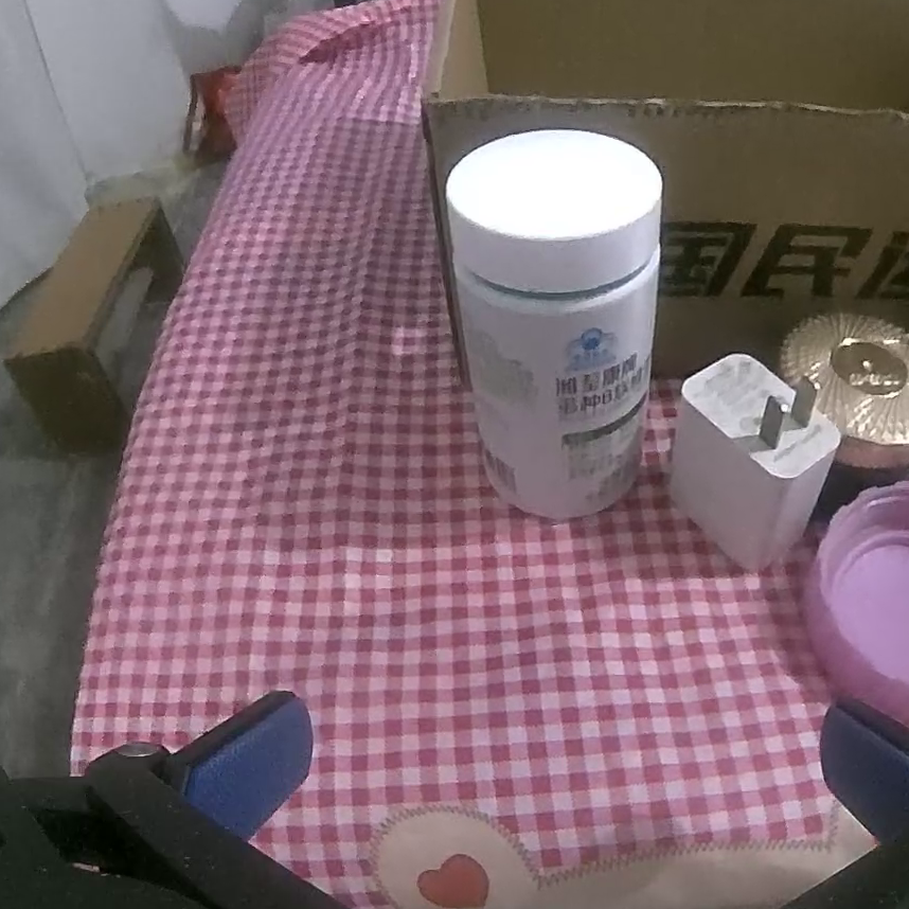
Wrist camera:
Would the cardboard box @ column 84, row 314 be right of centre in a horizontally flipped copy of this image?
yes
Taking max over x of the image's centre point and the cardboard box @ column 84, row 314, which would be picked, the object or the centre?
the centre
